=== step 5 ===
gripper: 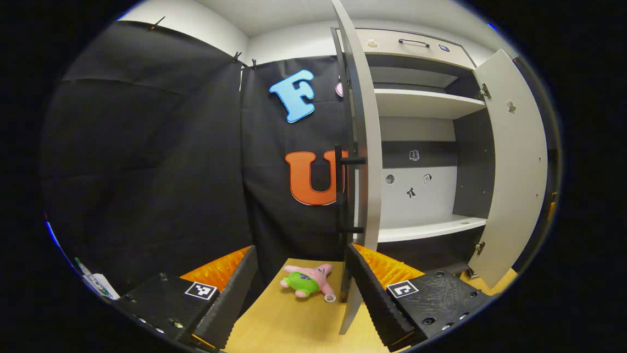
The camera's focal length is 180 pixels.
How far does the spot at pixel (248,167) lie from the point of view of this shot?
84.1 centimetres
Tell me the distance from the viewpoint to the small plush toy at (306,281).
53.8 centimetres
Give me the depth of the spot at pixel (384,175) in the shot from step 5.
63.3 centimetres
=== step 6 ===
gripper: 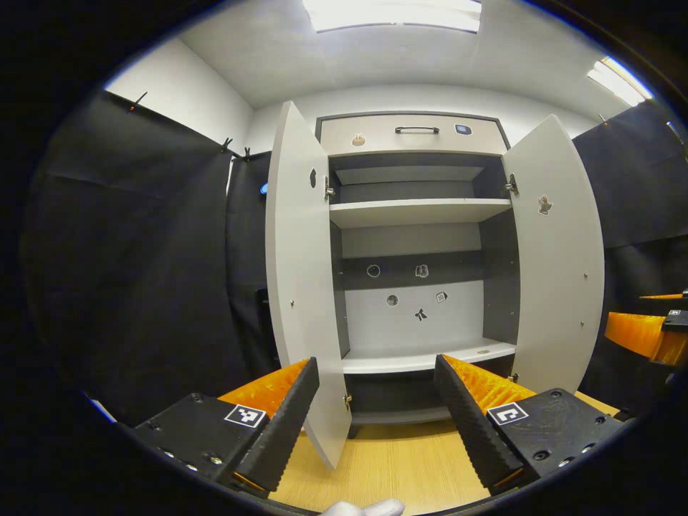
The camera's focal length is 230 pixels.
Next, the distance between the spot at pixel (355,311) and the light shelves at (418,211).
41.4 centimetres
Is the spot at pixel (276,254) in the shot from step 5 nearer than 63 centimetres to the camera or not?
no
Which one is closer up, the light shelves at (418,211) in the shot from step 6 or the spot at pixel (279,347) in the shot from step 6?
the spot at pixel (279,347) in the shot from step 6
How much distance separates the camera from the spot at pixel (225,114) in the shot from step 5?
69.8 centimetres
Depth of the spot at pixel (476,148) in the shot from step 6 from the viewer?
44.3 centimetres
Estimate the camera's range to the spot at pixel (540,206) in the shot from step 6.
32.2 centimetres
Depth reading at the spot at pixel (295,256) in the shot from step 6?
31.4 centimetres
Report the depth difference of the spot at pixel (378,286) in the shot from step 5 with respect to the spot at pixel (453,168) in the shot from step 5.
-50.6 centimetres
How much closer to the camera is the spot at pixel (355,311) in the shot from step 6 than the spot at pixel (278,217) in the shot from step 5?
12.3 centimetres
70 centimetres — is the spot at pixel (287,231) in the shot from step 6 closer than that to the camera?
yes
